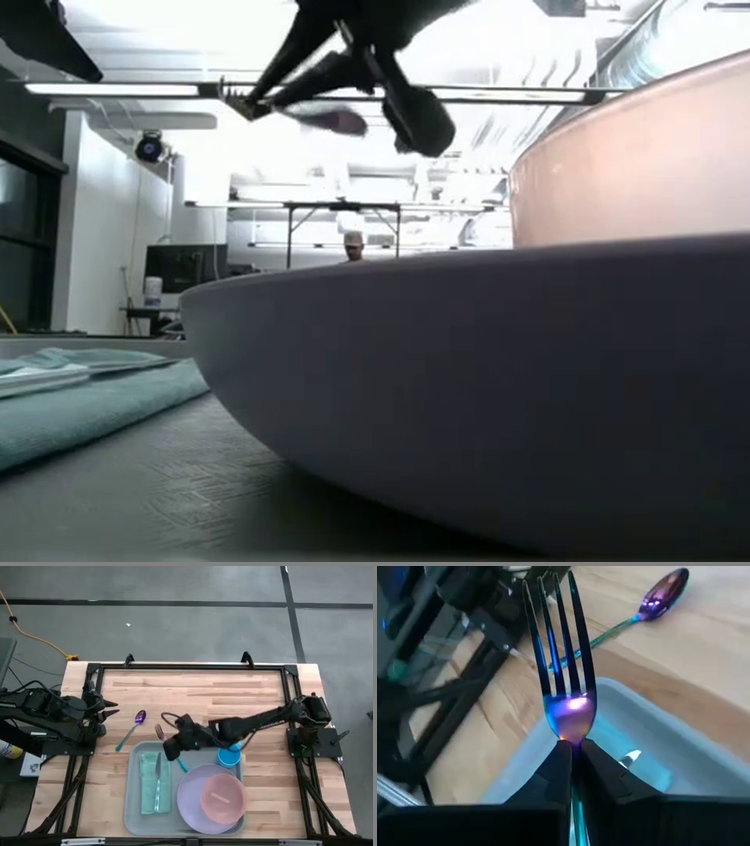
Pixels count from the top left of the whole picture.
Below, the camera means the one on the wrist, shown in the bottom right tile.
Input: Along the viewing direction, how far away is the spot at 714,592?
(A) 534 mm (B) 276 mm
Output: (B)
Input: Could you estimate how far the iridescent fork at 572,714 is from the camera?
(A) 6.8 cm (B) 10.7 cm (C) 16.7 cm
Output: (B)
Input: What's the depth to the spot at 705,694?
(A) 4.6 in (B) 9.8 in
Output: (B)
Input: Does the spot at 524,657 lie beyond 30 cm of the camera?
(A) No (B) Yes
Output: (B)
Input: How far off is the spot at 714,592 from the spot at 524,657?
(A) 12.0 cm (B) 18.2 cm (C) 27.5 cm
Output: (C)
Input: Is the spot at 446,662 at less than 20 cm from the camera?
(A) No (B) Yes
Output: (A)
